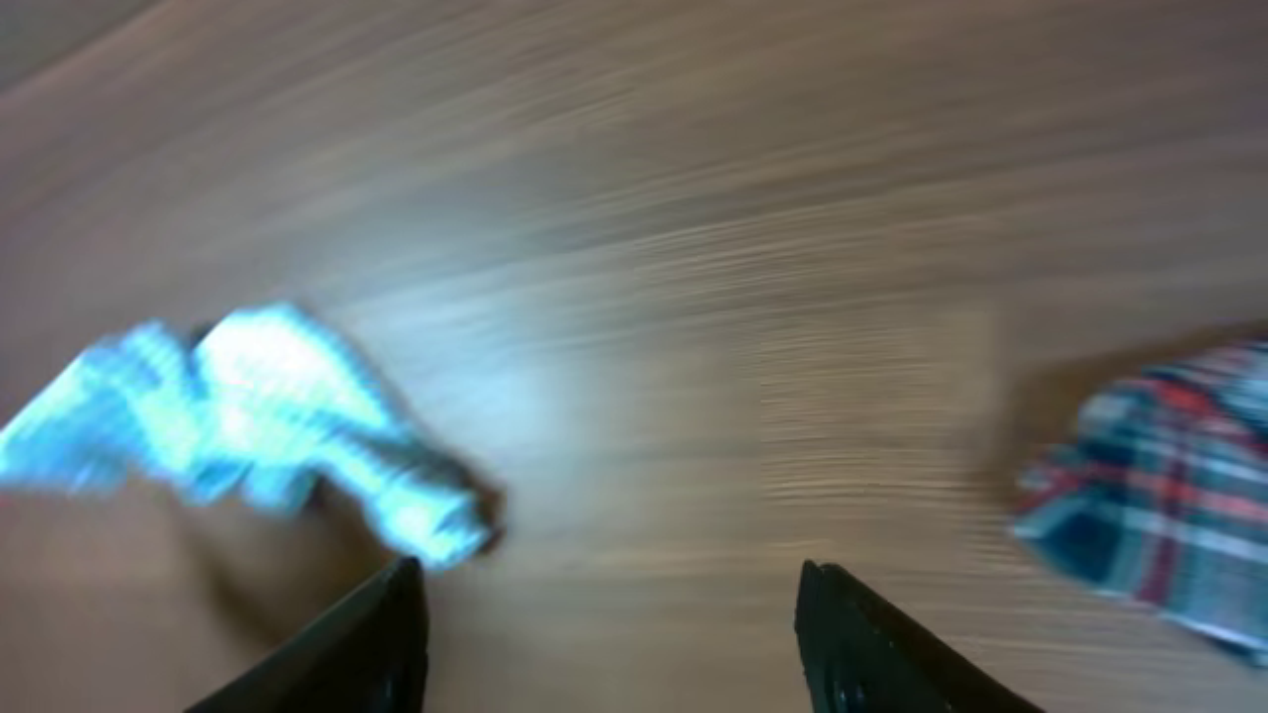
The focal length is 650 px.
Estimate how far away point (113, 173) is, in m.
0.443
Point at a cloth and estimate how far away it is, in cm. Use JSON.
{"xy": [252, 408], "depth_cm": 36.1}
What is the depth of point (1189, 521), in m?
0.191
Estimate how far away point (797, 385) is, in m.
0.264
